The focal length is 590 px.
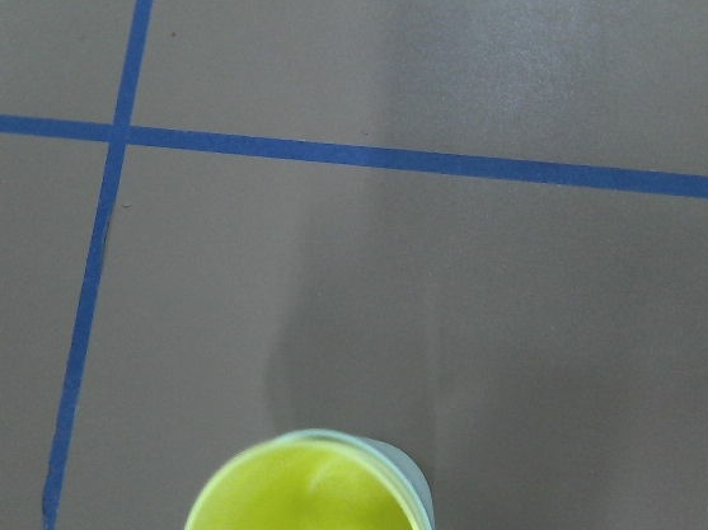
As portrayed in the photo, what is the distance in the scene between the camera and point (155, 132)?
319mm

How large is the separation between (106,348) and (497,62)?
9.80 inches

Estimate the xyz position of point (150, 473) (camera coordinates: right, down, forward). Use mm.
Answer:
(-103, 106, 297)

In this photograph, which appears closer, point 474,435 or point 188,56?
point 474,435

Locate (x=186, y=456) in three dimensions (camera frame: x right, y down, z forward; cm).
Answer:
(-8.4, 9.7, 29.5)

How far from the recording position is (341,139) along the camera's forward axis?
0.302 m

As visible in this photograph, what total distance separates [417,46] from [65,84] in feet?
0.646

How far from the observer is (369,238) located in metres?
0.293

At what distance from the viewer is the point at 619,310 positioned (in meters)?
0.269

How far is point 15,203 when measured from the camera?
12.94 inches

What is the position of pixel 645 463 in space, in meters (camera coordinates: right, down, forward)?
(0.131, 0.089, 0.260)

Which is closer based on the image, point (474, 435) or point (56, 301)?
point (474, 435)

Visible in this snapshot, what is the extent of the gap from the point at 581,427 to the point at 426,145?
0.503 ft

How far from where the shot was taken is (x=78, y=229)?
0.320 meters

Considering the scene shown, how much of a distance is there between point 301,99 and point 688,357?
0.738 ft

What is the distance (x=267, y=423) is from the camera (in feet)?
0.953

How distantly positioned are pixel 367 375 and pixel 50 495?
17.8 cm

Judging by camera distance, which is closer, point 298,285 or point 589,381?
point 589,381

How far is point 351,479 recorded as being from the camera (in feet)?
0.848

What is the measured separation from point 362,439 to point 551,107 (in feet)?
0.606

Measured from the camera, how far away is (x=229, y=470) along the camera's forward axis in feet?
0.731
